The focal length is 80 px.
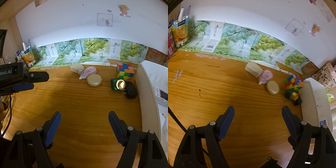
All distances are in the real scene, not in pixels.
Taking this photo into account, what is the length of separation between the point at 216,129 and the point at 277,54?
1.413 feet

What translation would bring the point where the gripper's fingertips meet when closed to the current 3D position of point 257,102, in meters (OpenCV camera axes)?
(0.007, 0.018, 0.116)

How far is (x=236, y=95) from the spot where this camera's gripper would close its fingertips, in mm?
117

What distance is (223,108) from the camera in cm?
20.0

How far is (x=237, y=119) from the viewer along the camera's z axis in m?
0.20

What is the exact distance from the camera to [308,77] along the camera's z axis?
473mm

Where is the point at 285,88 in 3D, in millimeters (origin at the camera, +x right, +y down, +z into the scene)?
(147, 21, 325)

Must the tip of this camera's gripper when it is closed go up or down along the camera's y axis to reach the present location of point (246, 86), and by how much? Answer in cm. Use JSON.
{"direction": "up", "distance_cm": 3.1}

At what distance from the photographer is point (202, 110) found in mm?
174

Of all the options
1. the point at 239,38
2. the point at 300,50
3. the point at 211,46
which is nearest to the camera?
the point at 211,46

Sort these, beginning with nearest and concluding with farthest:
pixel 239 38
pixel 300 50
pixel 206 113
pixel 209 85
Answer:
pixel 206 113
pixel 209 85
pixel 239 38
pixel 300 50

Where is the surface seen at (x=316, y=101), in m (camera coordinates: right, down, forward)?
(0.434, 0.115, 0.397)

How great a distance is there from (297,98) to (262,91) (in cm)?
16.1

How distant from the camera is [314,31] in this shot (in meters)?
0.23

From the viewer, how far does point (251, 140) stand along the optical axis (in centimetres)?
18.1

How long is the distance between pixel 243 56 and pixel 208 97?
0.712 ft

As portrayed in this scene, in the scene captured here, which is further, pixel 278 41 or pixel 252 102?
pixel 278 41

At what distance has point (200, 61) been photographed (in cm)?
23.7

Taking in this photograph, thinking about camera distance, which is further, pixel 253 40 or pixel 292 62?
pixel 292 62

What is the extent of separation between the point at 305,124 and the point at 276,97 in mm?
224

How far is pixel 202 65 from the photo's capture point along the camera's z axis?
0.764 feet

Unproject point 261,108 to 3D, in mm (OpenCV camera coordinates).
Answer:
(31, 76, 242)

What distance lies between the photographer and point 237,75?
0.878ft

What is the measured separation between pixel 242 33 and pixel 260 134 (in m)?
0.39

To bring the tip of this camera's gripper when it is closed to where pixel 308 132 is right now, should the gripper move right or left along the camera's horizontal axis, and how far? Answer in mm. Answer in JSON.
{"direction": "right", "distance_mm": 43}

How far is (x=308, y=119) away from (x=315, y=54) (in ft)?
1.25
